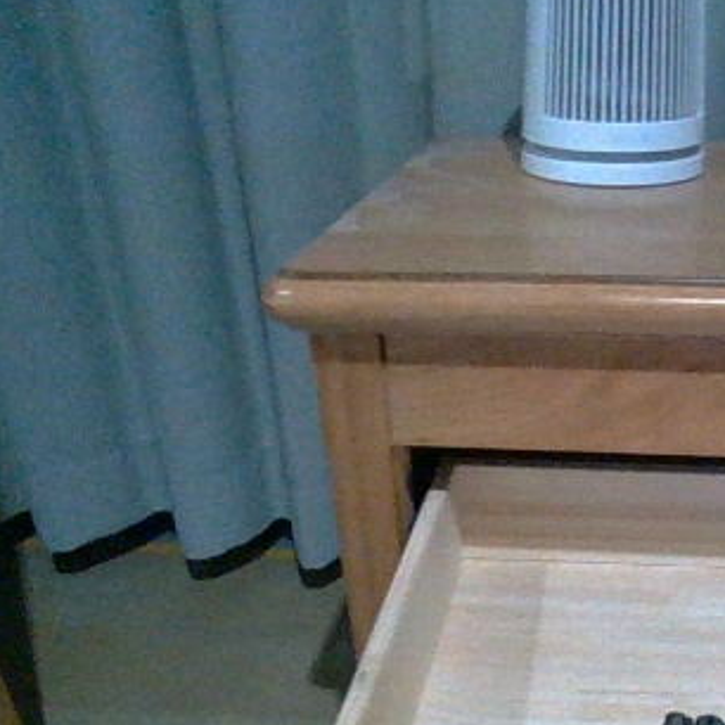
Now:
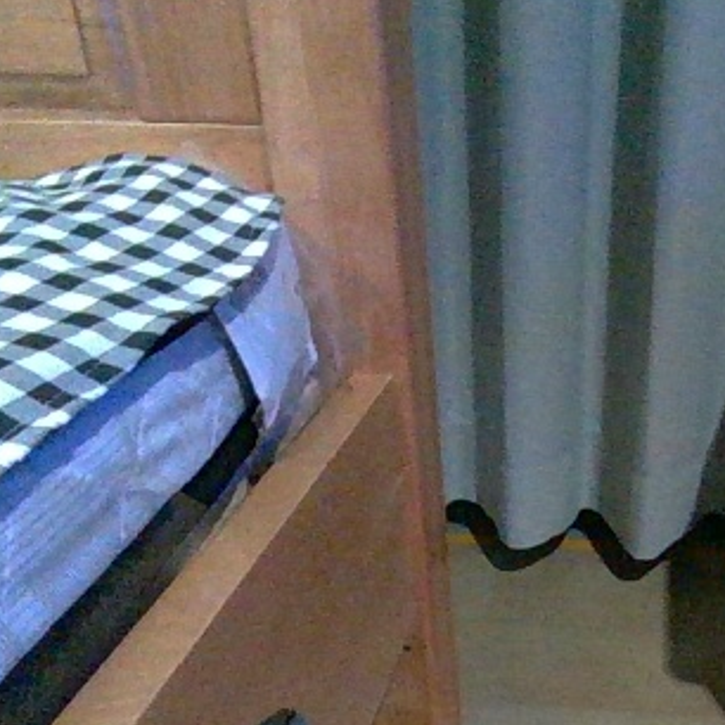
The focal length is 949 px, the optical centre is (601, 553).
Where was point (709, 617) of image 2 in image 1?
hidden
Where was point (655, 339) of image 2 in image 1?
hidden
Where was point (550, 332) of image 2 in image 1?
hidden
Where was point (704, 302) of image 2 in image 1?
hidden
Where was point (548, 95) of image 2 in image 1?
hidden
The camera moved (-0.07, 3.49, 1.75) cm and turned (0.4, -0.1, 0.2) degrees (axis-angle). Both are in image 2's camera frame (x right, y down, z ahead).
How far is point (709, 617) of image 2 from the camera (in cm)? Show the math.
In image 1: hidden, so can't triangulate
Estimated depth ≈ 97.7 cm
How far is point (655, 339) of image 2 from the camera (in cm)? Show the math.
In image 1: hidden, so can't triangulate
Estimated depth ≈ 87.9 cm
